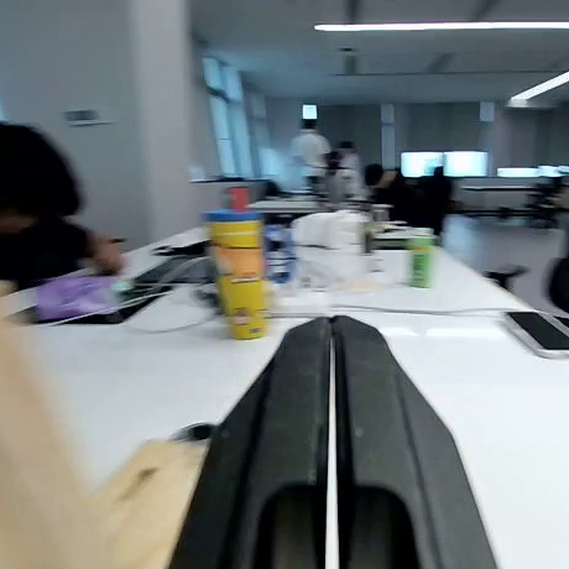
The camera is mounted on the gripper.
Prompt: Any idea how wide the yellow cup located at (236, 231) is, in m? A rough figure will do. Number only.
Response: 0.07

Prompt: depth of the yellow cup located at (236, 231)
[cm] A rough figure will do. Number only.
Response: 56

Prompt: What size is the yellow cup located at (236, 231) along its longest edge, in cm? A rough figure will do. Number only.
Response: 20

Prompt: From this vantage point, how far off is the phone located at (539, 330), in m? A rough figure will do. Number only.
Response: 0.61

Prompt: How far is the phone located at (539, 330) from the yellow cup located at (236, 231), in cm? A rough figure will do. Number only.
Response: 51

